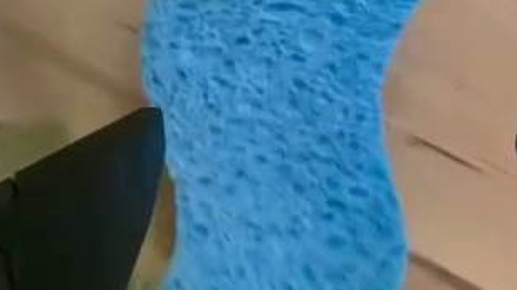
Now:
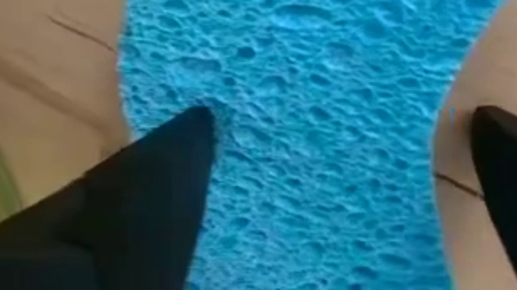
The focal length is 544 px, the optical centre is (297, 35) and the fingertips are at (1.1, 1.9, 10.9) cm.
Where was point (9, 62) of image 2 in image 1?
[77, 55]
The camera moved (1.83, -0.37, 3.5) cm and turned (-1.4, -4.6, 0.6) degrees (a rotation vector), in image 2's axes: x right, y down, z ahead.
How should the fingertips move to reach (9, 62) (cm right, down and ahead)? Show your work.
In image 1: (77, 55)
Lens distortion: small
Without the rotation = (77, 55) rotated by (1.4, 4.6, -0.6) degrees = (127, 43)
Parallax in x = 127 - 9 = 118 px
Pixels from centre = 127 - 297 = -170 px
Depth = (focal length * move right - pixels from centre * move ahead) / parallax = (544 * 1.83 - (-170) * 3.5) / 118 = (995.52 - (-595)) / 118 = 1590.52 / 118 = 13.5 cm
Right of the camera = (x - centre x) * depth / focal length = (9 - 297) * 13.5 / 544 = -7.1 cm
Down from the camera = (y - centre y) * depth / focal length = (62 - 35) * 13.5 / 544 = 0.7 cm
Offset = (right, down, depth) - fingertips = (-7.1, 0.7, 13.5) - (1.1, 1.9, 10.9) = (-8.2, -1.2, 2.6) cm
Between the fingers? no
